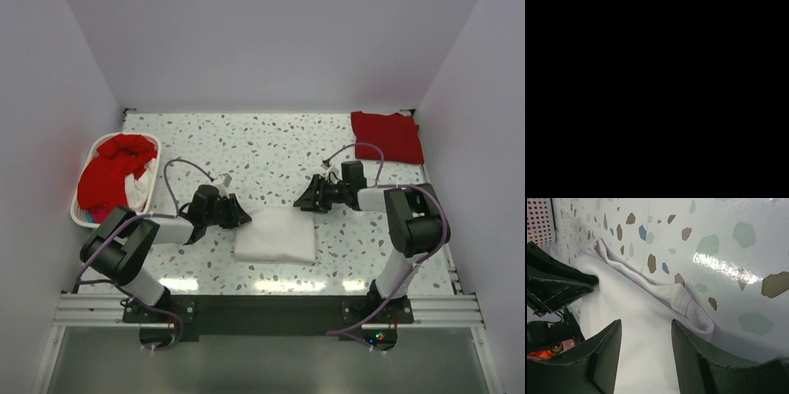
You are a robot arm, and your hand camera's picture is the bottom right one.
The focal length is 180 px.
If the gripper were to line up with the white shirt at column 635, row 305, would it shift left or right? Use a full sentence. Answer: With the gripper as reference, the white shirt at column 635, row 305 sits to the left.
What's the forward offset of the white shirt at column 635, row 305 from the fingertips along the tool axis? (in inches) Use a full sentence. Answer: Moving straight along its axis, the tool tip reaches the level of the white shirt at column 635, row 305 after 1.5 inches.
